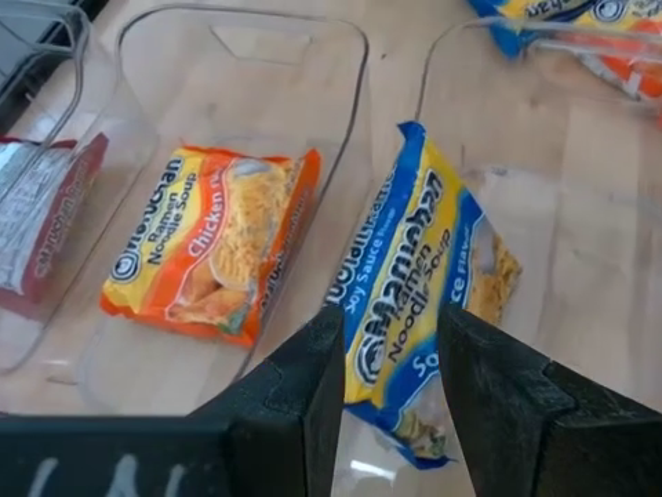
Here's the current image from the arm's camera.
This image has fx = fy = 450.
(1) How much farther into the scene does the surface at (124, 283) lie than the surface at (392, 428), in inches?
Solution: Approx. 4.4 inches.
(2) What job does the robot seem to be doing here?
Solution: It seems to be picking up or placing ramen noodle packets in clear plastic bins.
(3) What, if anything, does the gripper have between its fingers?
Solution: A blue and yellow ramen packet
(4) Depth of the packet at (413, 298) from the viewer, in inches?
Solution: Approx. 7.4 inches.
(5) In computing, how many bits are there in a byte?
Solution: Eight bits
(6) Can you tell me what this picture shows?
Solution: A dark two-fingered gripper is at a blue and yellow ramen packet, with more noodle packets and clear plastic bins on a light wooden surface.
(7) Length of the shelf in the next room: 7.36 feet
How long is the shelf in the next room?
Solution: The shelf in the next room is 7.36 feet long.
